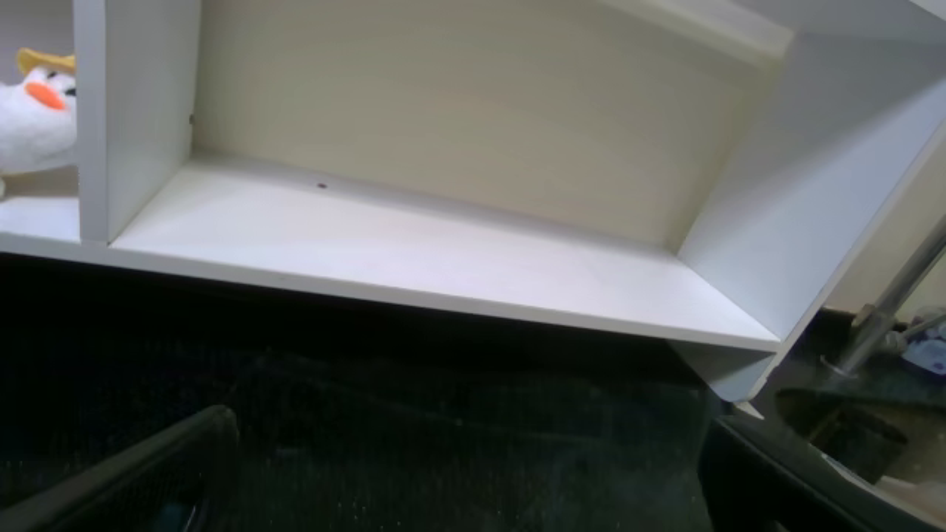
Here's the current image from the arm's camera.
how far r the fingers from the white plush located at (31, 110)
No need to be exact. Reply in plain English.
That's about 304mm.

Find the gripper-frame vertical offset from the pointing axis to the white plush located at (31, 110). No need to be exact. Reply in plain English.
Shift 28mm up.

